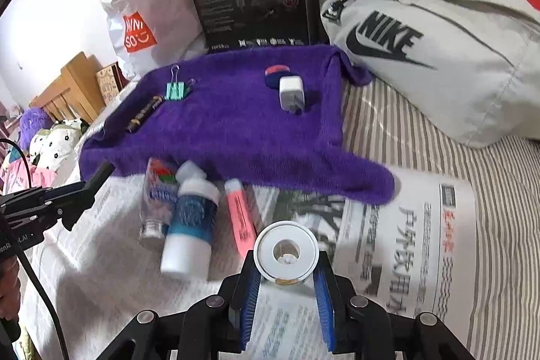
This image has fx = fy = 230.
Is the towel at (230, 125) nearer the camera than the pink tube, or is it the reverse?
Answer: The pink tube
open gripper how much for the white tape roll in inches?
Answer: 1.2 in
